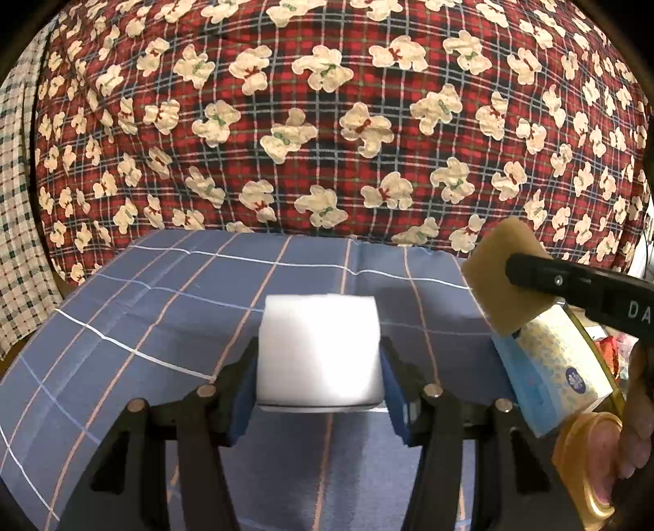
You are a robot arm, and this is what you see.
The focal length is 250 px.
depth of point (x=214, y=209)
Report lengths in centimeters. 38.9
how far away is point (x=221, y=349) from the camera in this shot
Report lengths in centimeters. 19.5
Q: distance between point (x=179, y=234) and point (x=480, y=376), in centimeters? 47.6
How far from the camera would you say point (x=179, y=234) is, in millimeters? 387
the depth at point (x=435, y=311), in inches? 10.1
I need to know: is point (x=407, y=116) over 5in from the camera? yes
